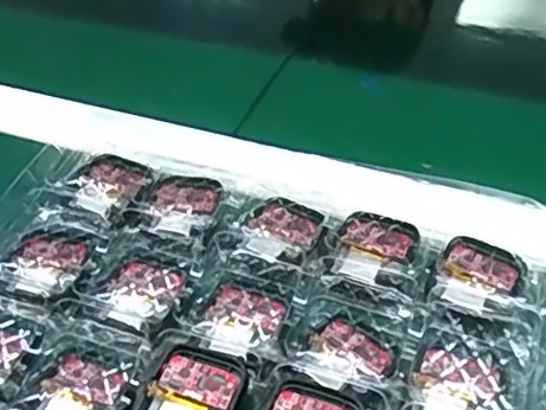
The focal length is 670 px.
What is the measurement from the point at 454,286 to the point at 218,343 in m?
0.106

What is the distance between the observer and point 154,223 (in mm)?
333

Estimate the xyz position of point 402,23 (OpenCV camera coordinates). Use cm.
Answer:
(22.6, -31.8, 117.9)

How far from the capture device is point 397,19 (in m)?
1.179

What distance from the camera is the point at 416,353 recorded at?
0.899 feet

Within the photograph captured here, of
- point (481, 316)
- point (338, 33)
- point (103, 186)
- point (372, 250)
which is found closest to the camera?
point (481, 316)

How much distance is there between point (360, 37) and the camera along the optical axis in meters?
1.191

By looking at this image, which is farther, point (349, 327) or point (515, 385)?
point (349, 327)

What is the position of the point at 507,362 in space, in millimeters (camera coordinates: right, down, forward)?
(92, 61, 264)

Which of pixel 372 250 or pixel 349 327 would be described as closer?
pixel 349 327

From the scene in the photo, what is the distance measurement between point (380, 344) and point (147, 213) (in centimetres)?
13.3

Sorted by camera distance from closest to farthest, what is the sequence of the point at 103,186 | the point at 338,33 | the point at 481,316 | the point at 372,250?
1. the point at 481,316
2. the point at 372,250
3. the point at 103,186
4. the point at 338,33

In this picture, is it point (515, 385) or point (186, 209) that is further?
point (186, 209)

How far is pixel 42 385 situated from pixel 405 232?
0.576 ft

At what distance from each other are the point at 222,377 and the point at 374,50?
996 millimetres

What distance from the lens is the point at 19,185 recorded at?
340 mm

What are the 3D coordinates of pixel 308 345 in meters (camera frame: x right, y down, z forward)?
(0.015, 0.059, 0.281)

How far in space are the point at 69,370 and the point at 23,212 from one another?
0.317 feet

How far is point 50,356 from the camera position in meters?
0.284

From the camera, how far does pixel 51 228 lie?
331 mm

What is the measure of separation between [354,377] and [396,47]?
99.6 centimetres

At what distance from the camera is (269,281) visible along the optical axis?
30.5 centimetres

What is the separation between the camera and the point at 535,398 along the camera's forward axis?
0.818ft
